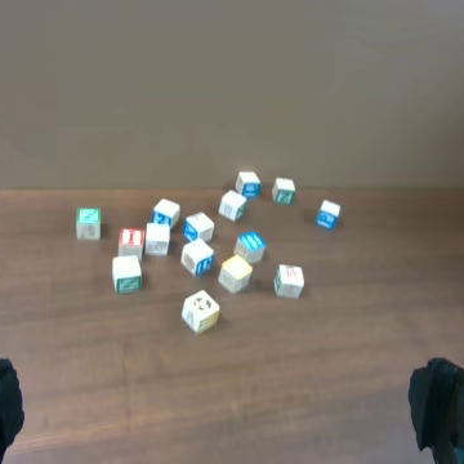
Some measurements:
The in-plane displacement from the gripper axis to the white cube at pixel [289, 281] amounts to 85 mm right and 218 mm down.
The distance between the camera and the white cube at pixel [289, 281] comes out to 533 mm.
